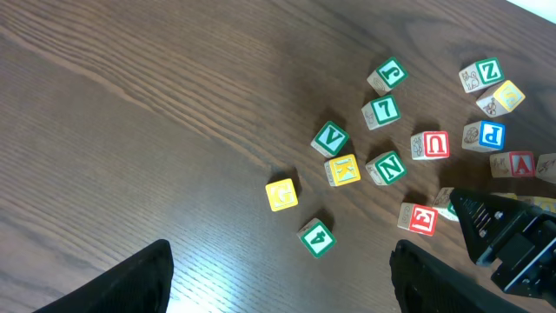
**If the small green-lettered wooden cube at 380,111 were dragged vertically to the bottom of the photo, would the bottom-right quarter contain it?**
yes

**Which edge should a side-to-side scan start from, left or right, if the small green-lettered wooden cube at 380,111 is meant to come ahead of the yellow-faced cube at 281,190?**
right

